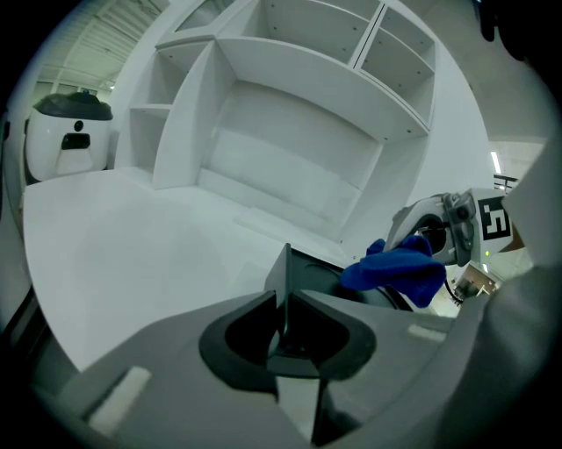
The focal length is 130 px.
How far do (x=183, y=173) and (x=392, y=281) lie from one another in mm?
607

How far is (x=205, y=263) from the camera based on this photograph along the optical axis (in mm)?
195

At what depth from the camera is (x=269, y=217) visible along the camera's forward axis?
1.599ft

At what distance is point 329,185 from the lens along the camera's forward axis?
52.5 centimetres

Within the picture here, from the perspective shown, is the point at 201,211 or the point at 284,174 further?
the point at 284,174

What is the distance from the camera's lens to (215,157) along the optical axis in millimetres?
494

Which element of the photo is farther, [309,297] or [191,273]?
[191,273]

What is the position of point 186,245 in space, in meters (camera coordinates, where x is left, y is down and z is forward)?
(0.173, 0.036, 0.208)

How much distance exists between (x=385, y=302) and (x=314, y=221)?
0.42m

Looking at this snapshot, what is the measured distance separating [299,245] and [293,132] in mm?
434

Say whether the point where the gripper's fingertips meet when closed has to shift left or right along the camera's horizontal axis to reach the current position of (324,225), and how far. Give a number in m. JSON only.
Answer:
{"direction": "right", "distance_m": 0.174}

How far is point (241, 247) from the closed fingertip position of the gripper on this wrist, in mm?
188

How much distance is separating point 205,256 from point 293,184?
42.8 centimetres

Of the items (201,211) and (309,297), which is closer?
(309,297)

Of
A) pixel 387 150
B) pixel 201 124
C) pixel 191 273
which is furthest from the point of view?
pixel 387 150

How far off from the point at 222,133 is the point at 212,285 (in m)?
0.58

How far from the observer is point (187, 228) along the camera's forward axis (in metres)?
0.25

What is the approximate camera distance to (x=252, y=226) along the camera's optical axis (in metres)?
0.37

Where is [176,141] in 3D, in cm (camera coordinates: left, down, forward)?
(32.2, -25.7, 30.1)

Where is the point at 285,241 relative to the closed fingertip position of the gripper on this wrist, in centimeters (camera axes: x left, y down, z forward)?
(-0.2, -0.7, 26.3)

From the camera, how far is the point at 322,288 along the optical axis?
14.6 centimetres

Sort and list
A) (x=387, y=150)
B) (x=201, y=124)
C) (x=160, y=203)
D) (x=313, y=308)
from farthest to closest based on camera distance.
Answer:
1. (x=387, y=150)
2. (x=201, y=124)
3. (x=160, y=203)
4. (x=313, y=308)

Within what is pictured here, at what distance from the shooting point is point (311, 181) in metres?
0.52

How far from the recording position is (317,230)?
1.831 feet

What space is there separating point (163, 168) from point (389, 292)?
63.5 centimetres

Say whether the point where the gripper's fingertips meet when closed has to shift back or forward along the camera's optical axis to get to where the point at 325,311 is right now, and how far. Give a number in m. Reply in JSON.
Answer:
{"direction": "back", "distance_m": 0.039}

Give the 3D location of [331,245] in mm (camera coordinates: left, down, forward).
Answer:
(-197, 80, 509)
